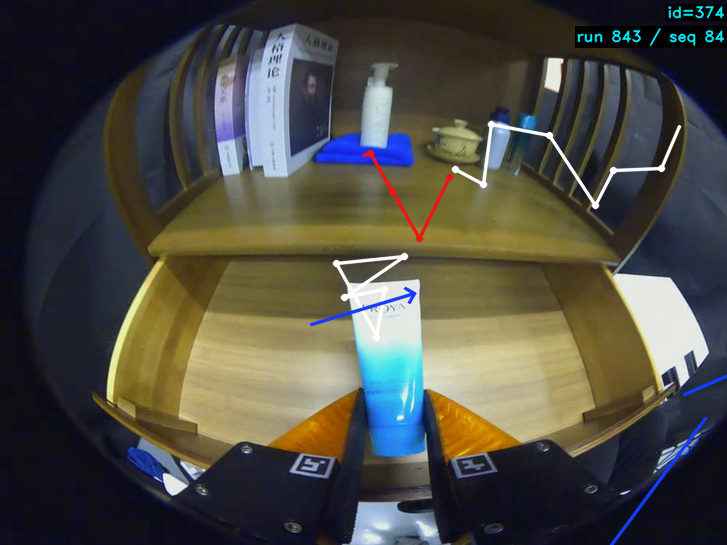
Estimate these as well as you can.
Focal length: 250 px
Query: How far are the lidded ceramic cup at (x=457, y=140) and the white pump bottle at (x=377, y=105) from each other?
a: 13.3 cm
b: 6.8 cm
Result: a
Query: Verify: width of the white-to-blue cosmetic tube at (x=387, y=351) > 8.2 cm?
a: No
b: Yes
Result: a
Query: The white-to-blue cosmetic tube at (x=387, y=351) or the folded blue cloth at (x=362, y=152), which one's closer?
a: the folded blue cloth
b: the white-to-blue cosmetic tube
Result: b
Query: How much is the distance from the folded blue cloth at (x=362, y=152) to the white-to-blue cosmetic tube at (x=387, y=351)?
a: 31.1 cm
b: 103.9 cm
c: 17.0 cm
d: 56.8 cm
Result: a
